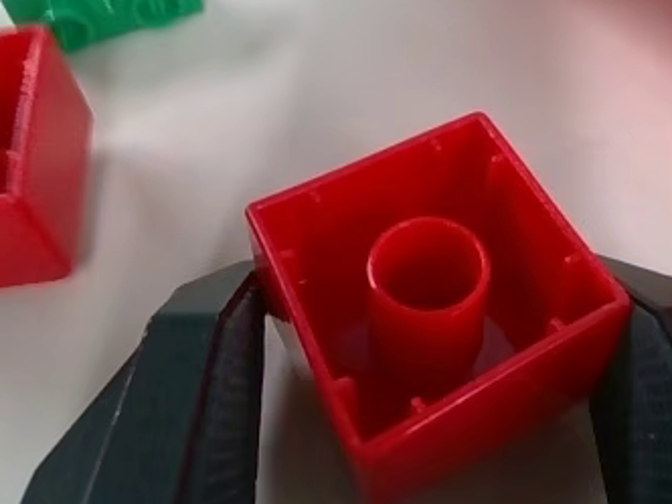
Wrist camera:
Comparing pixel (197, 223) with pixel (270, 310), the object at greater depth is pixel (197, 223).
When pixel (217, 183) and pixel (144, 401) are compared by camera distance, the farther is pixel (217, 183).
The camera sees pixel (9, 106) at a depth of 0.12 metres.
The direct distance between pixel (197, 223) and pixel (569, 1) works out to 0.08 metres.
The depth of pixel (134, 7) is 0.14 metres.
